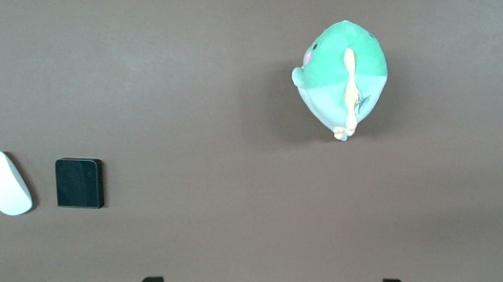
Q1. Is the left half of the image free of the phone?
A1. no

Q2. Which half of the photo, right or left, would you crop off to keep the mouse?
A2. right

